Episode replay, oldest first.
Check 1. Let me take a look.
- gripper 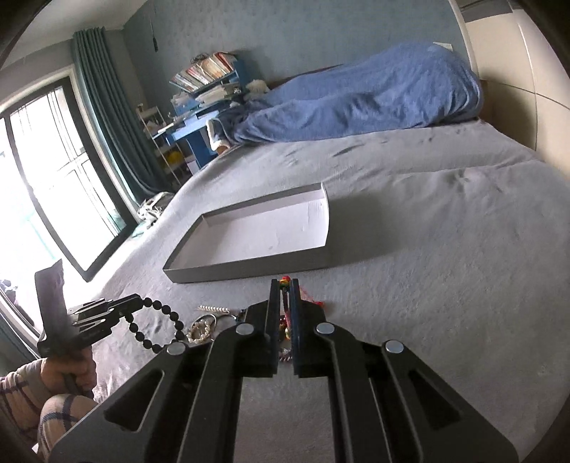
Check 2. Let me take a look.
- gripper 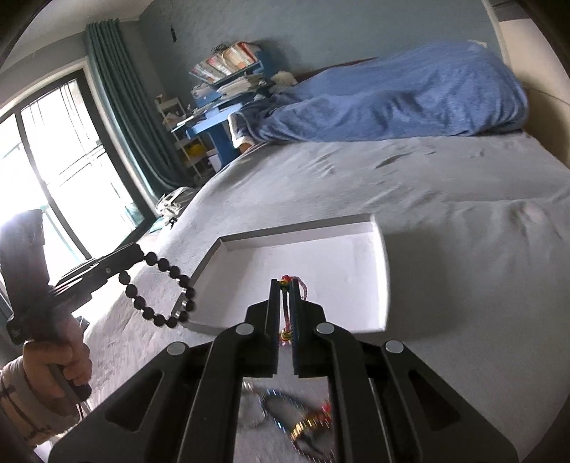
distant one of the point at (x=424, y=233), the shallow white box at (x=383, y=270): The point at (x=424, y=233)
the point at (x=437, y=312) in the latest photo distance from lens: 18.7 cm
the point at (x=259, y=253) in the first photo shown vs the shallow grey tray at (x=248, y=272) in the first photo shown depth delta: 4.8 cm
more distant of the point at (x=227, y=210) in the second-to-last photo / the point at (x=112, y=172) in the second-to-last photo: The point at (x=112, y=172) in the second-to-last photo
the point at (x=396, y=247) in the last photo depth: 29.0 cm
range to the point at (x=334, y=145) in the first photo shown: 72.8 cm
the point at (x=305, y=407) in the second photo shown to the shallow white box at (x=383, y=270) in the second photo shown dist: 17.2 cm
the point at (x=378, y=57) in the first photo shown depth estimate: 79.9 cm
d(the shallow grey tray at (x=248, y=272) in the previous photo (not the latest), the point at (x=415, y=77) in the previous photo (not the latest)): 97.2 cm
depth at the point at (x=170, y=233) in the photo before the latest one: 55.5 cm
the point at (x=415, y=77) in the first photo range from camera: 60.9 cm
